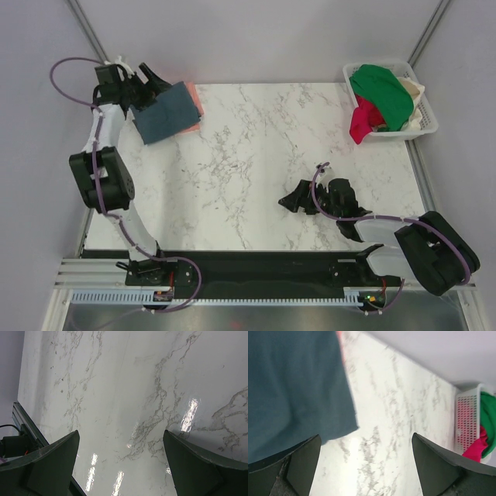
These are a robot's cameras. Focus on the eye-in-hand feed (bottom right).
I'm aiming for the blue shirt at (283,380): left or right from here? Left.
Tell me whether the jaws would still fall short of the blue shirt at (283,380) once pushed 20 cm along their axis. No.
